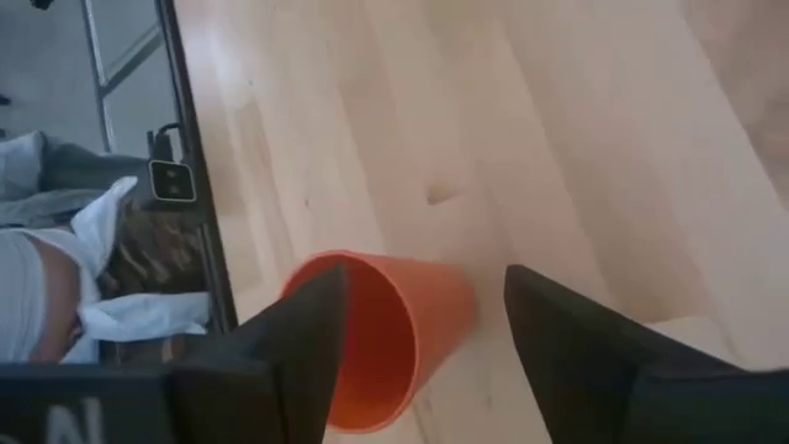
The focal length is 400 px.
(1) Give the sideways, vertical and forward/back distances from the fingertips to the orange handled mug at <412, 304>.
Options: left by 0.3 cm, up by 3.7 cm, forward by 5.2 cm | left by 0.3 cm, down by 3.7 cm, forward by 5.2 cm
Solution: left by 0.3 cm, down by 3.7 cm, forward by 5.2 cm
